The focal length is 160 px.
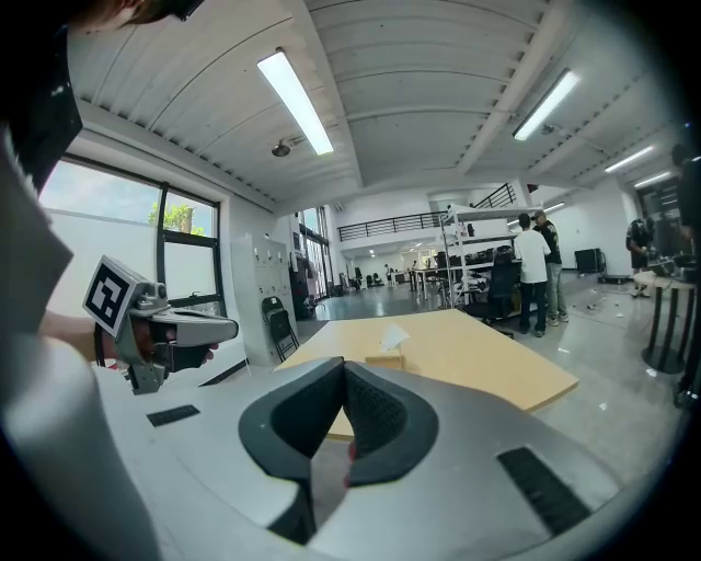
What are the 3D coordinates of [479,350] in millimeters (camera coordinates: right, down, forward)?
(499, 263, 510)

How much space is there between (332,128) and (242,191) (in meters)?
1.617

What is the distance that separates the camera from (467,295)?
6.628 feet

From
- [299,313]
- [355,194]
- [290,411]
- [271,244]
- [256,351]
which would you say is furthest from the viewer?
[299,313]

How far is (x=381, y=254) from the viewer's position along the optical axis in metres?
4.859

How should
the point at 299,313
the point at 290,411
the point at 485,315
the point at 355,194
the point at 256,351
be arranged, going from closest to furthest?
the point at 290,411 < the point at 485,315 < the point at 256,351 < the point at 355,194 < the point at 299,313

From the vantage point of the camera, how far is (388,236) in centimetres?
456.7

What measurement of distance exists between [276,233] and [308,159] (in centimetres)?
163.7

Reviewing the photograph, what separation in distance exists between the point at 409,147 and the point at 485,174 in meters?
1.706

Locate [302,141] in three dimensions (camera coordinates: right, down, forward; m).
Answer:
(-0.544, -1.659, 1.586)

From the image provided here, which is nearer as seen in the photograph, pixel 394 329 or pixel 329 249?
pixel 394 329

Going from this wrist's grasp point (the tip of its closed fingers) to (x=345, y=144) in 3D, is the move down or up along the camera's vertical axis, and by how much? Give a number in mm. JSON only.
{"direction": "up", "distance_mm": 1628}

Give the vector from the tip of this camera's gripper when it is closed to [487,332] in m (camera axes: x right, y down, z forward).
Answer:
(0.658, 0.186, 0.515)

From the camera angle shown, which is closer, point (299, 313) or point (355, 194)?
point (355, 194)

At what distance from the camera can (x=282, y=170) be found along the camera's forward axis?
6.730 feet

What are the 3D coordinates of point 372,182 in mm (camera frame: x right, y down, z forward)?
(414, -1692, 2565)

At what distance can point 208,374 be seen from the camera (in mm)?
1456

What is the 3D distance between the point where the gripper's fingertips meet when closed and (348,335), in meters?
0.880

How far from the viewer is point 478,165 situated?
2154 millimetres

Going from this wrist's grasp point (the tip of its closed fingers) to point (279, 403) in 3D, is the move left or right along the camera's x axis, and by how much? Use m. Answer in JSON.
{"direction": "left", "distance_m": 0.026}

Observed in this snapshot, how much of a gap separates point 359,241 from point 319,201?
7.195 ft

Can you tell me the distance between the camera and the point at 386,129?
5.008 feet

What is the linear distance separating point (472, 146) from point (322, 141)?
2.145 metres

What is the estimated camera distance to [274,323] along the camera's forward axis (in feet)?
6.600

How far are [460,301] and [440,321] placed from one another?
2027mm

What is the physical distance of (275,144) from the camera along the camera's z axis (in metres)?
1.521

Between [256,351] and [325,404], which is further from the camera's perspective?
[256,351]
